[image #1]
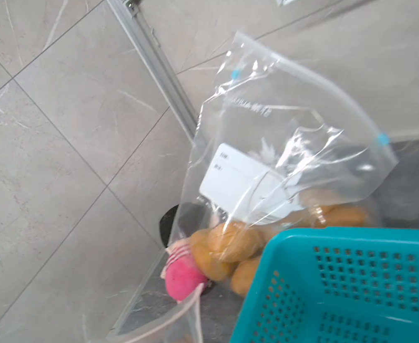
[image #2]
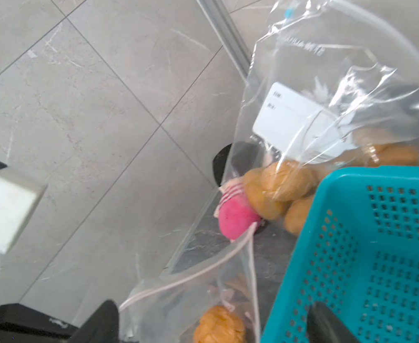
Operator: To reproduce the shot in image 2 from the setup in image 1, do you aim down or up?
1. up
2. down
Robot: 2
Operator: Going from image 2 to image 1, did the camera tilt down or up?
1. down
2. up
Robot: 2
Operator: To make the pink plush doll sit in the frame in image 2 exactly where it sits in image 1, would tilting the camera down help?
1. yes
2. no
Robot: 2
